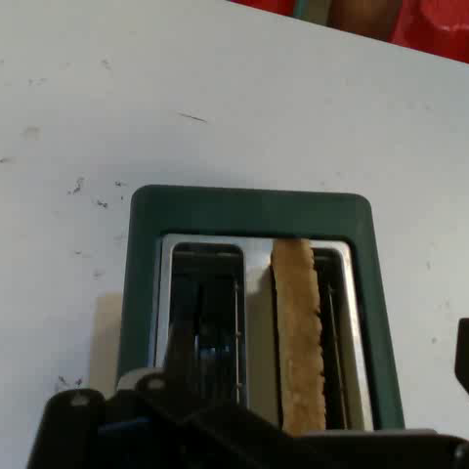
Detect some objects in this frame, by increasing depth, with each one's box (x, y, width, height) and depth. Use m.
brown bread slice: [272, 239, 53, 197]; 0.218 m
green toaster: [118, 186, 286, 244]; 0.341 m

